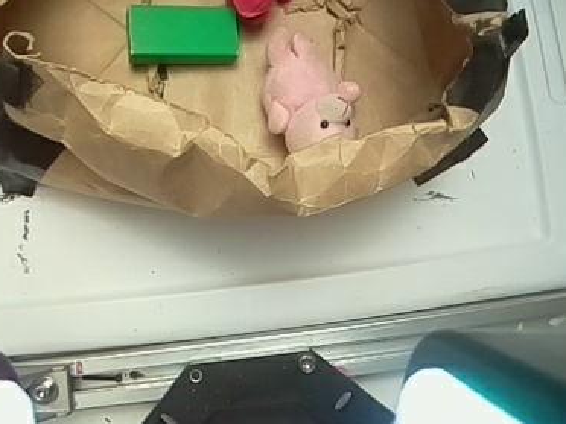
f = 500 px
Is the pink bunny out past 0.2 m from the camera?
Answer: Yes
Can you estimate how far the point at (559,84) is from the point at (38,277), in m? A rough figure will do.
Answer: 0.34 m
